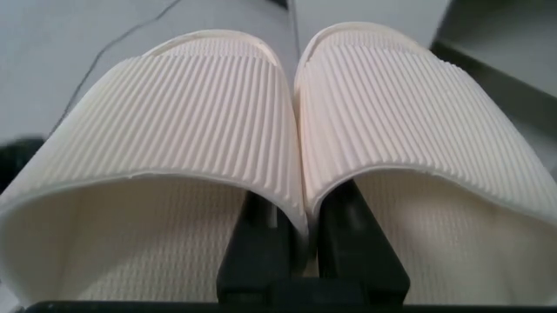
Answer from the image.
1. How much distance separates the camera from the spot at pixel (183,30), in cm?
97
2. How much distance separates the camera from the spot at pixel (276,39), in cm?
79
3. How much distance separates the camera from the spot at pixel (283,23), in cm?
74
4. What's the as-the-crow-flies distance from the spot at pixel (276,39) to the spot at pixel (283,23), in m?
0.05
